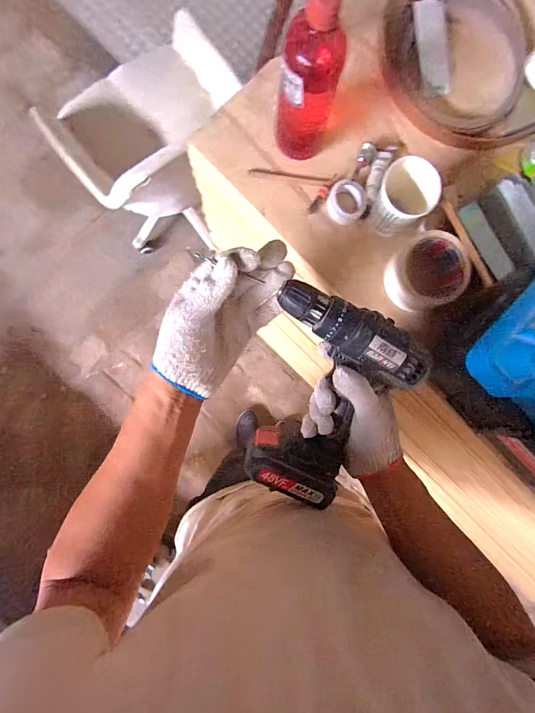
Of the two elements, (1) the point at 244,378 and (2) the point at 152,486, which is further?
(1) the point at 244,378

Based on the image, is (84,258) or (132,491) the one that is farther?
(84,258)

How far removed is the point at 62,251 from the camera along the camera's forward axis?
1.573 m

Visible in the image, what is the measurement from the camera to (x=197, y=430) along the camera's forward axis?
1.503 m

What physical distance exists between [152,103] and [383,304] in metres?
1.088

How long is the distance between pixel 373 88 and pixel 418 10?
113 millimetres

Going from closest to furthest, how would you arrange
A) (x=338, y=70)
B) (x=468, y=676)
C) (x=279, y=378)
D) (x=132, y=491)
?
(x=468, y=676) → (x=132, y=491) → (x=338, y=70) → (x=279, y=378)

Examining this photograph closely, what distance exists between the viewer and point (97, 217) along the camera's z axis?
158.1 centimetres

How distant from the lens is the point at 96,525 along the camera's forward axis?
33.1 cm

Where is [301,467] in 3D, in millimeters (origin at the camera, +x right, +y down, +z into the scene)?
(41, 134, 379)

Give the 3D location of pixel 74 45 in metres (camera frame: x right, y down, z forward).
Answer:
(-0.853, -1.369, 1.625)

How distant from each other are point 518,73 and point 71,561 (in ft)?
2.786

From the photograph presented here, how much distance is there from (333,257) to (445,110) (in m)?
0.270

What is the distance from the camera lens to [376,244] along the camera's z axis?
48.6 cm

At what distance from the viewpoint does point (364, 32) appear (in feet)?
1.682

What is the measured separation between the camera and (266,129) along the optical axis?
0.492 meters

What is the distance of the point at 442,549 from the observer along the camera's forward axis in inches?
13.28

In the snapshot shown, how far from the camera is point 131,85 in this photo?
3.626 feet

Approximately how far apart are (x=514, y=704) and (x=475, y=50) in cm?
76.3

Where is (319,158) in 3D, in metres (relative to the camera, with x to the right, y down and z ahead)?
(0.078, -0.286, 0.504)

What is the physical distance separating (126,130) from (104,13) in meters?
0.944

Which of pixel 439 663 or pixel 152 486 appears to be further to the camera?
pixel 152 486

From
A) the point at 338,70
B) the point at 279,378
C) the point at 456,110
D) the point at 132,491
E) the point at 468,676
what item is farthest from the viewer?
the point at 279,378
